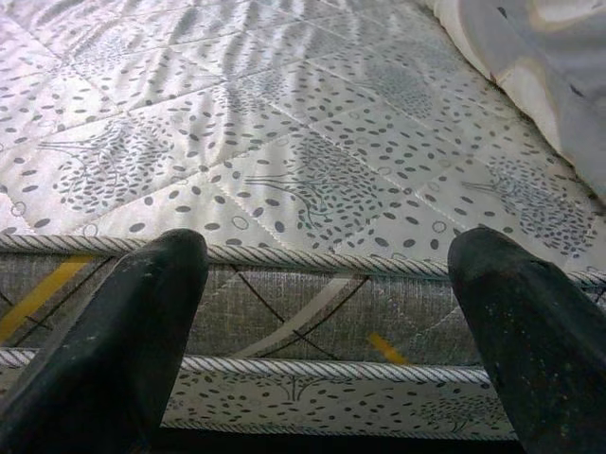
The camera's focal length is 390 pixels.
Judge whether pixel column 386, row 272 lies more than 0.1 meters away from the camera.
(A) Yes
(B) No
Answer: A
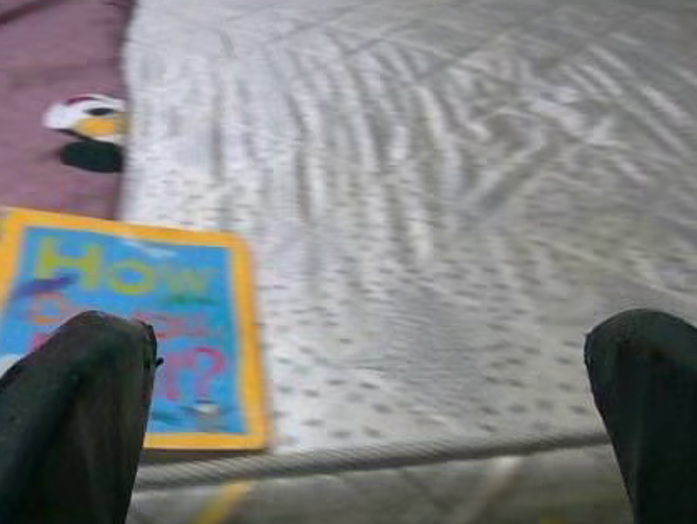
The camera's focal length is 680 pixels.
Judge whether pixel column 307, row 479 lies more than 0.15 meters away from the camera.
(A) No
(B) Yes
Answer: B
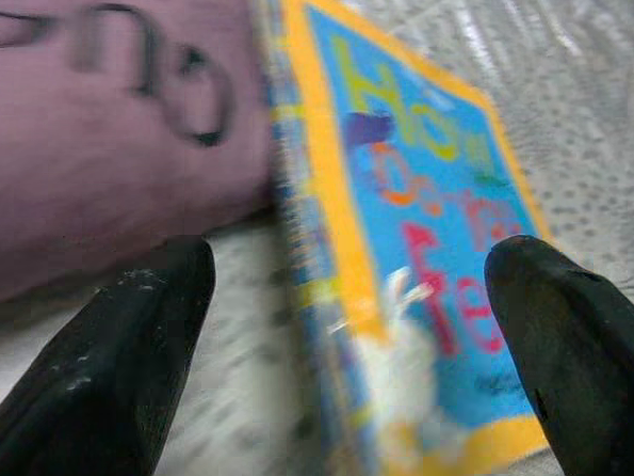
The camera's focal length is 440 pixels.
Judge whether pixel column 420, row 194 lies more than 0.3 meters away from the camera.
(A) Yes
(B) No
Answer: B
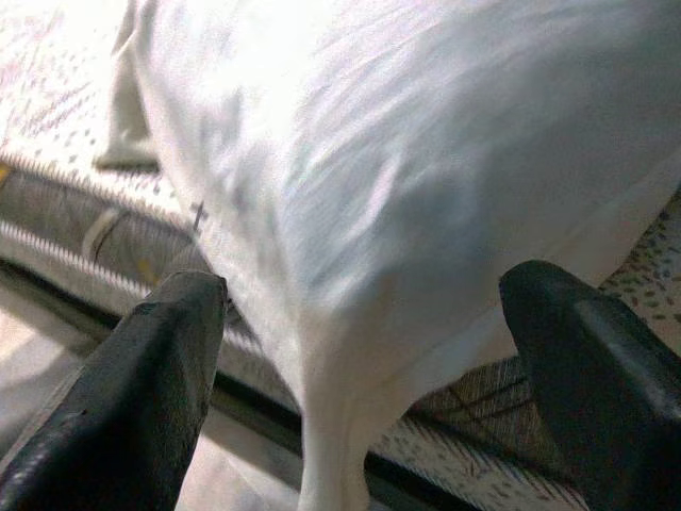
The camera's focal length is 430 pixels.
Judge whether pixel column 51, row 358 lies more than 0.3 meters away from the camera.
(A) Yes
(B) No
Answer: A
